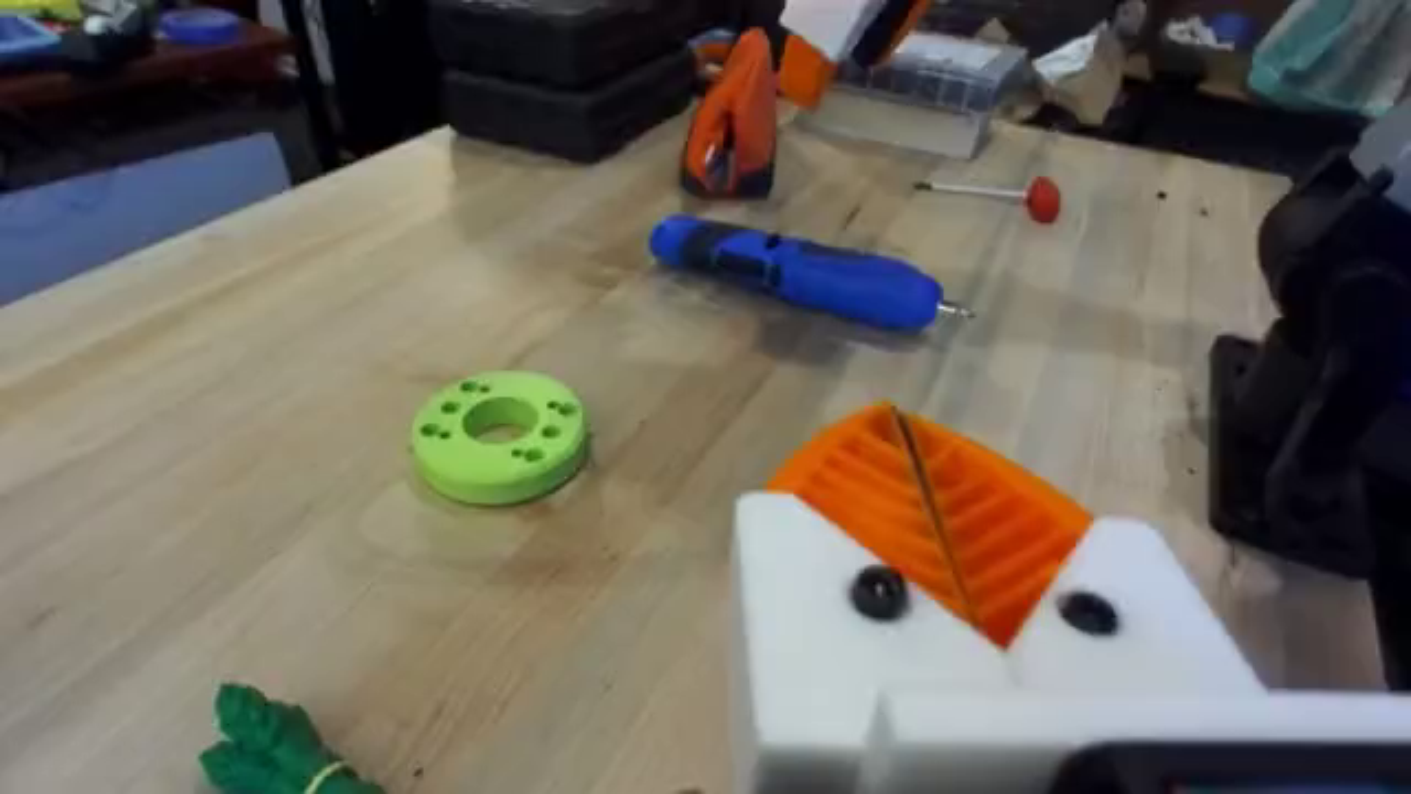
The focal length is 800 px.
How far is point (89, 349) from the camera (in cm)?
47.7
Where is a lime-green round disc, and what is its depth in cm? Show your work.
Position in the image: (501, 422)
Endpoints: (413, 437), (587, 437)
Size in pixels = 587 − 413 = 174 px
Physical size ≈ 8.6 cm
Depth = focal length × physical size ÷ size in pixels = 800 × 8.6 ÷ 174 = 39.5 cm
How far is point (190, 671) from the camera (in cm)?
31.4
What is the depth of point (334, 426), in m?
0.43
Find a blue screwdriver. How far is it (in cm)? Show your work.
Position in the image: (860, 285)
Endpoints: (651, 233), (972, 314)
Size in pixels = √((972 − 651)² + (314 − 233)²) = 331 px
Physical size ≈ 22.9 cm
Depth = focal length × physical size ÷ size in pixels = 800 × 22.9 ÷ 331 = 55.3 cm
